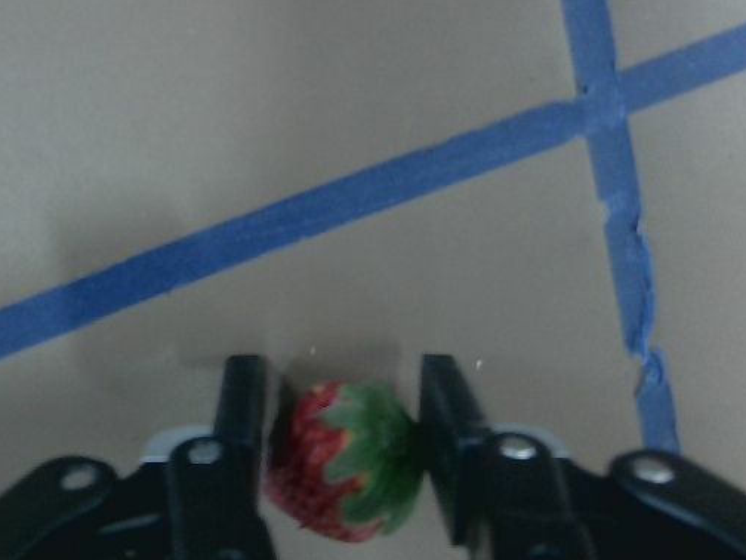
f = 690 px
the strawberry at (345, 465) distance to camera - 14 cm
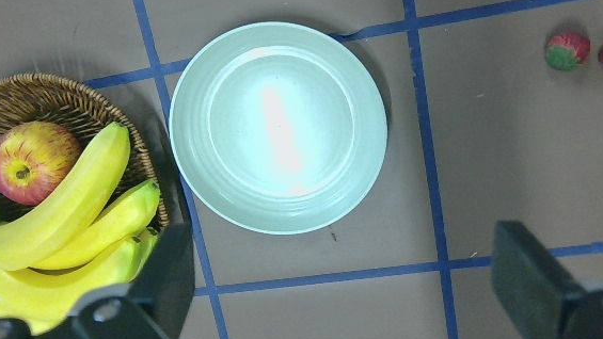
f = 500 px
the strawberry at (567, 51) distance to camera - 40 cm
